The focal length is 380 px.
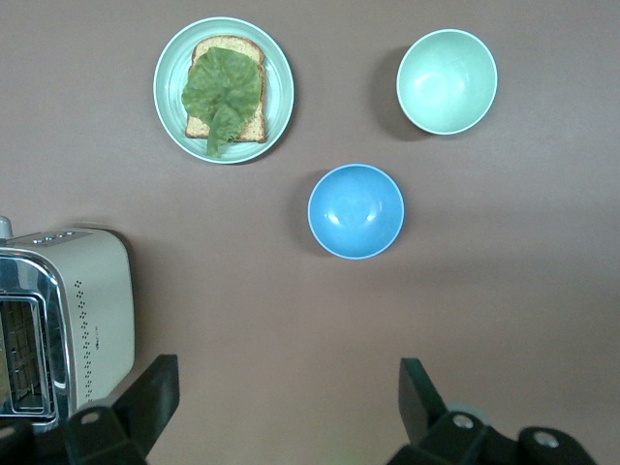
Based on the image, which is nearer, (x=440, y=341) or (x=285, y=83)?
(x=285, y=83)

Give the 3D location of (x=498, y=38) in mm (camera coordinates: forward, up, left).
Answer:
(542, 289, -270)

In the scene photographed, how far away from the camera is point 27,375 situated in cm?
46.1

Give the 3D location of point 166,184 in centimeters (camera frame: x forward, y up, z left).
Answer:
(57.5, 8.0, 22.6)

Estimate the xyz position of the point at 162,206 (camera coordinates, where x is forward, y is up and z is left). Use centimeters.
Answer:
(58.1, 4.6, 23.4)

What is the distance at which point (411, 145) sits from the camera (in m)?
0.57

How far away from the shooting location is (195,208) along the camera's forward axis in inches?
22.93

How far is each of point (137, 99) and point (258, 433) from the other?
0.58 meters

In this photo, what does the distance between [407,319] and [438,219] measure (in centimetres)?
16.9

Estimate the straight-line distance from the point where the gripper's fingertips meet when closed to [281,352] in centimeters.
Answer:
47.7

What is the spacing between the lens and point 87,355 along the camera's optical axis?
471 millimetres

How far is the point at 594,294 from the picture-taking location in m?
0.60

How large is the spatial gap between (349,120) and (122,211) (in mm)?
376

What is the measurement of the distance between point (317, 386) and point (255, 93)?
18.63 inches

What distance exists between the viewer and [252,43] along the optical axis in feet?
1.72

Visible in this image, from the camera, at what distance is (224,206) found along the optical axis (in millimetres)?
582

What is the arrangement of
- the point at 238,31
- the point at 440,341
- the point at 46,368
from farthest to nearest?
the point at 440,341
the point at 238,31
the point at 46,368

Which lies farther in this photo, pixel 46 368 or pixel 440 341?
pixel 440 341

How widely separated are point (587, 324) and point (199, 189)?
26.17 inches

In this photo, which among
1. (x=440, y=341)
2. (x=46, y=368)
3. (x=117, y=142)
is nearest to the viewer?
(x=46, y=368)

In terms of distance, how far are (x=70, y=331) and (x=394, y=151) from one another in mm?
494

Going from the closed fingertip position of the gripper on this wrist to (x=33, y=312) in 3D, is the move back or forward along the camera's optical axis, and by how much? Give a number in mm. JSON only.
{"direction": "forward", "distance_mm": 263}

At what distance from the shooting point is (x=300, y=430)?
64.6cm

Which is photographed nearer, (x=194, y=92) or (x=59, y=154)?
(x=194, y=92)

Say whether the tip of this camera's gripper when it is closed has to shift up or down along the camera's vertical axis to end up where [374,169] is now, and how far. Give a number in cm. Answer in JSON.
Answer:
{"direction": "up", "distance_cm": 15.6}

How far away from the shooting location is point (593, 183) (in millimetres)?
576

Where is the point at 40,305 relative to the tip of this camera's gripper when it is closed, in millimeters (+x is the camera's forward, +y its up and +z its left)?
(261, -17, 302)
